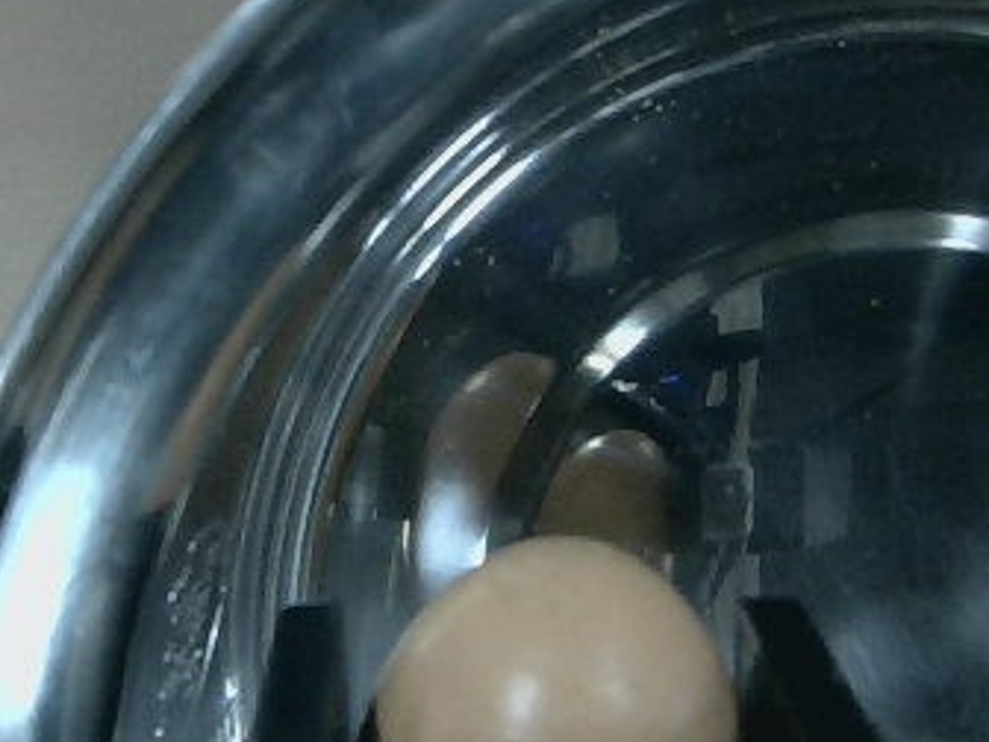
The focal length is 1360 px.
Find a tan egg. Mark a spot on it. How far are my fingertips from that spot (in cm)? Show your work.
Where the fingertips would meet: at (537, 688), depth ≈ 16.0 cm
Tan egg: at (557, 711), depth ≈ 13.6 cm
Ahead = object depth − fingertip depth = 13.6 − 16.0 = -2.4 cm
Right of the fingertips ≈ 0.0 cm
Down from the fingertips ≈ -0.7 cm
Straight-line distance = √(ahead² + right² + down²) = √((-2.4)² + 0.0² + (-0.7)²) = 2.5 cm
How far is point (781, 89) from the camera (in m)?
0.19
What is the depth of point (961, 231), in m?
0.20
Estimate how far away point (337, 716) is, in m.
0.13
